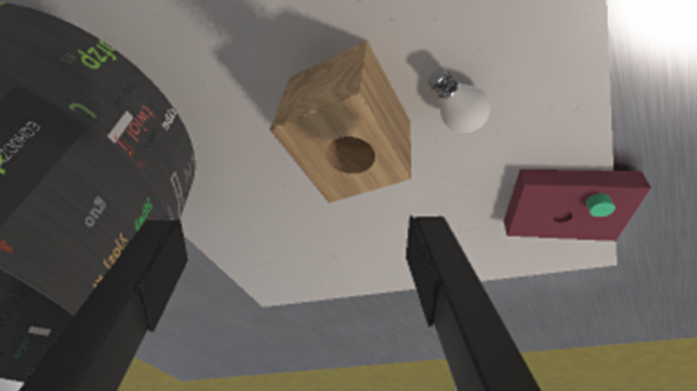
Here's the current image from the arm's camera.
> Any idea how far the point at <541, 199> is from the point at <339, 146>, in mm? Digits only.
139
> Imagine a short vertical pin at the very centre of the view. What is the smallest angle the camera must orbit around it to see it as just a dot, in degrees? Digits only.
47
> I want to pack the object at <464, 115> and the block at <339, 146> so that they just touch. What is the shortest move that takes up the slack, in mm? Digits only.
20
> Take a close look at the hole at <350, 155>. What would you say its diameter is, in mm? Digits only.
26
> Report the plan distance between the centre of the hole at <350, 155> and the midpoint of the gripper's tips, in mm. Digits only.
17
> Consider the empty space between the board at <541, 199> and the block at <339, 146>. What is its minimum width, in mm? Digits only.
82
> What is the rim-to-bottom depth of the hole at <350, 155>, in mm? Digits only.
23
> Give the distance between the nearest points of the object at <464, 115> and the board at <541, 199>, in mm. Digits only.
58
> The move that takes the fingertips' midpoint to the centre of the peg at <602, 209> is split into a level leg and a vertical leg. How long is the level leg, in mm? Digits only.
182
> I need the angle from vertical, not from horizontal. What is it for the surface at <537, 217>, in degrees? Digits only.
90
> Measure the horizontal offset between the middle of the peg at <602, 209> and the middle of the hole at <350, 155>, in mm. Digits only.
165
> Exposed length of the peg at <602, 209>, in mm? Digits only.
8
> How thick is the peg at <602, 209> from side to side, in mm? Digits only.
13
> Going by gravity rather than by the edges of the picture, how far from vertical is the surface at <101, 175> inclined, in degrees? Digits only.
4
